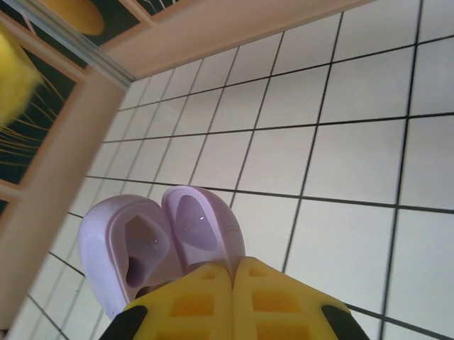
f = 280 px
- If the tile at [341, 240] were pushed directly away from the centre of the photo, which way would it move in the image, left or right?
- right
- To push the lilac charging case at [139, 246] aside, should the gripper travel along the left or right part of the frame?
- left
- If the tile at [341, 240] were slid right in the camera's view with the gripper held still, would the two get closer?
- no
